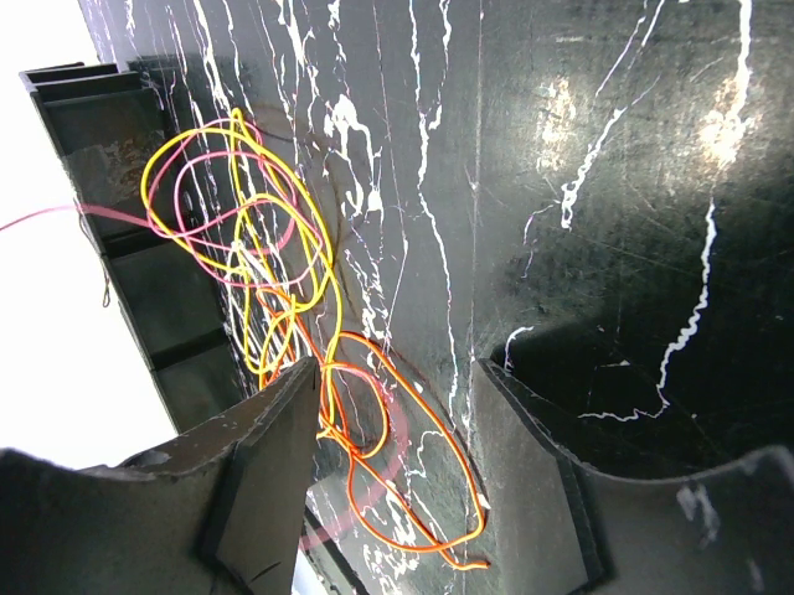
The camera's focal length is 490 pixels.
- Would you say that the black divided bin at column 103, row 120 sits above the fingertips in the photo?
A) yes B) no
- A
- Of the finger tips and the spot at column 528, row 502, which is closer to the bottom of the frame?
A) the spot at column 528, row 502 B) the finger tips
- A
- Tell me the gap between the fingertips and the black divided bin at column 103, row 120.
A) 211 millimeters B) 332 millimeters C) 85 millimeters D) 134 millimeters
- B
